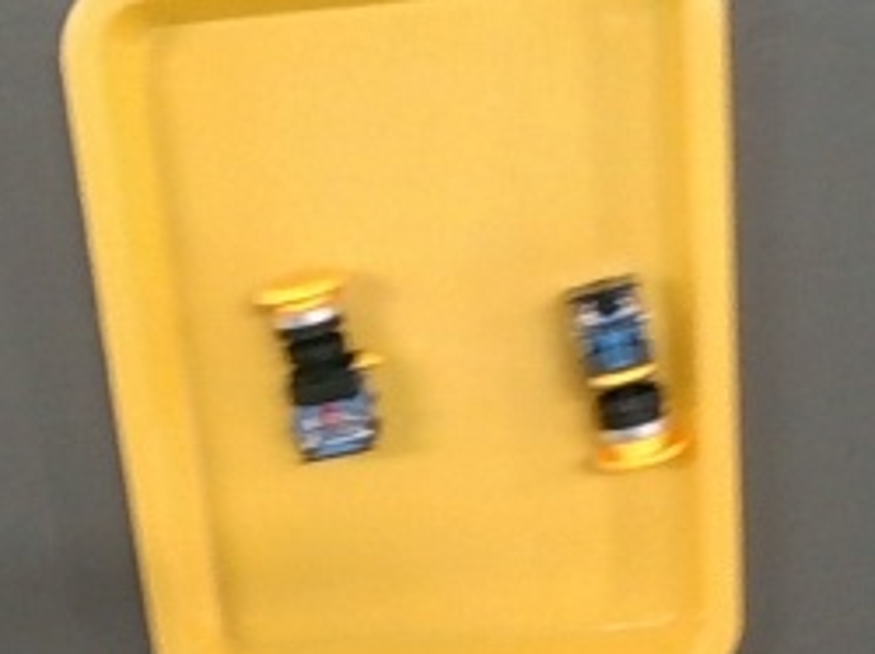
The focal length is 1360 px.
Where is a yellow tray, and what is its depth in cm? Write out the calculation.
Position in the image: (470, 124)
Opposite edges: (108, 336), (733, 299)
Size in the image = sqrt((733 - 108)^2 + (336 - 299)^2) = 626 px
Real size: about 26.8 cm
Depth = focal length * real size / size in the image = 1360 * 26.8 / 626 = 58.2 cm
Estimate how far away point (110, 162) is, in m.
0.568
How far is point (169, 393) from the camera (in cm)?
61.4
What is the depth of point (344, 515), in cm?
63.4
